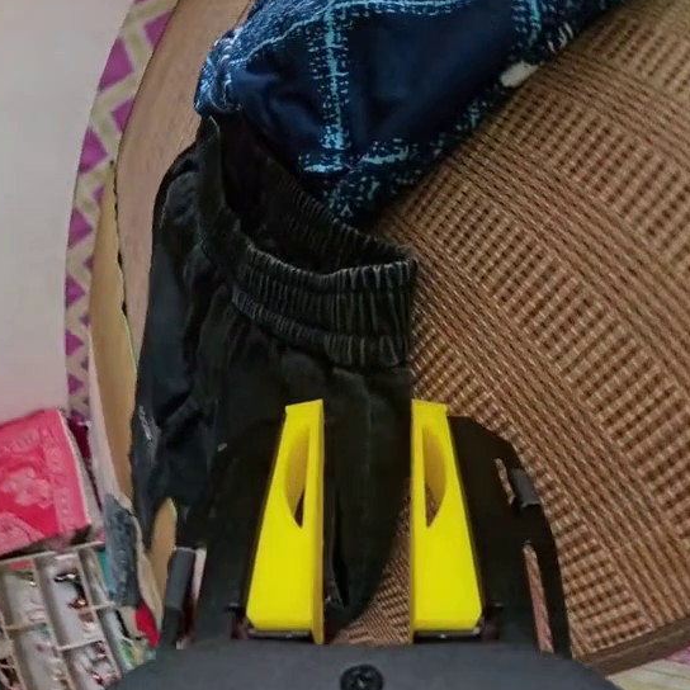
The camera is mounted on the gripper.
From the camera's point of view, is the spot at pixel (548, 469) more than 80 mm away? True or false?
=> True.
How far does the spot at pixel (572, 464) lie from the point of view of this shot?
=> 123 mm.
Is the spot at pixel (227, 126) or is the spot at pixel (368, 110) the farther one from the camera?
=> The spot at pixel (227, 126).
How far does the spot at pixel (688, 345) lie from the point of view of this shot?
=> 91 mm.
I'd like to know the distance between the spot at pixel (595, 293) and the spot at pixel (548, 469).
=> 76 mm.
